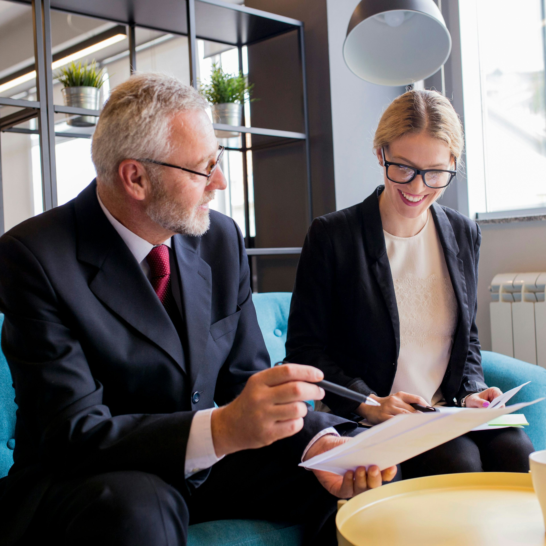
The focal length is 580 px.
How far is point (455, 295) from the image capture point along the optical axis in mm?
1547

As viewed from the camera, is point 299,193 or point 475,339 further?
point 299,193

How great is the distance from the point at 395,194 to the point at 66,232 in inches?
33.2

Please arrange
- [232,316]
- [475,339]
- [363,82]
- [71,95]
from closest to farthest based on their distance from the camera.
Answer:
[232,316]
[475,339]
[71,95]
[363,82]

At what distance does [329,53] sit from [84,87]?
122cm

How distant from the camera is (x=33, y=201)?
247 centimetres

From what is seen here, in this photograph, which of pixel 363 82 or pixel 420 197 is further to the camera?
pixel 363 82

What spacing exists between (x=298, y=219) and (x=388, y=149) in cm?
160

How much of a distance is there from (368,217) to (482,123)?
6.12ft

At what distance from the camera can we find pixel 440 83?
314 centimetres

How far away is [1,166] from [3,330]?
1.64 metres

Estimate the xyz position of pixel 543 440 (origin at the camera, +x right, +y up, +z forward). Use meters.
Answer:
(0.74, -0.46, 1.58)

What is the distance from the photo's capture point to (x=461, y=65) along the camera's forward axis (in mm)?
3049

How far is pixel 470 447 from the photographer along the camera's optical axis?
1287mm

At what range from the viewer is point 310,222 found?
3012mm

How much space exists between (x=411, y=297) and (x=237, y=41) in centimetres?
220

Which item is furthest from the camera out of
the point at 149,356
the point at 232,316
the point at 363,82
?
the point at 363,82

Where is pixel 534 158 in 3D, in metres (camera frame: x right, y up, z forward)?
(1.33, 0.59, 2.94)

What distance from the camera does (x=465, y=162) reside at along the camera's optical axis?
10.1 ft

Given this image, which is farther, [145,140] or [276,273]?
[276,273]

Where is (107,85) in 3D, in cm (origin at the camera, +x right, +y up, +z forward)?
(-77, 87, 266)

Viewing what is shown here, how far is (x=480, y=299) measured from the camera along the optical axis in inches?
115

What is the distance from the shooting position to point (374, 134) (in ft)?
5.65
